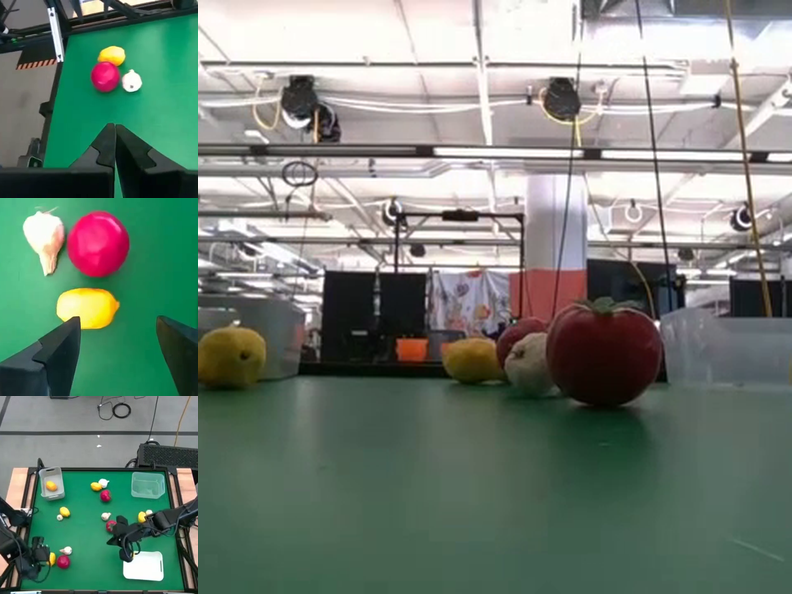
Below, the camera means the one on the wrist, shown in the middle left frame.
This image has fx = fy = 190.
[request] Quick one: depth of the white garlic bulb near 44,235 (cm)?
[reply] 19.8 centimeters
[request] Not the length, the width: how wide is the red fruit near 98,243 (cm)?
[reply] 6.3 centimeters
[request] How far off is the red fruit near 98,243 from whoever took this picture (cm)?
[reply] 17.9 centimeters
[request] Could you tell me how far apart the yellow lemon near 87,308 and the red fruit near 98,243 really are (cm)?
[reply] 6.9 centimeters
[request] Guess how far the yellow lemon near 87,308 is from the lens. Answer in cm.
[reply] 20.2 centimeters
